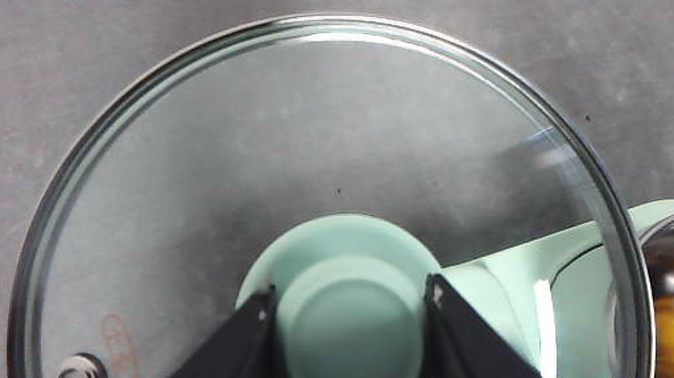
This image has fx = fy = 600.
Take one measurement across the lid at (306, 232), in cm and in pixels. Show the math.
True size ≈ 15.0 cm
Edge pixels: (25, 243), (628, 221)
Apparent size = sqrt((628 - 25)^2 + (243 - 221)^2) = 603 px
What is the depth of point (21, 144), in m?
0.450
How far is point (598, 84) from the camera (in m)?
0.523
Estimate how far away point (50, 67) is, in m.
0.473
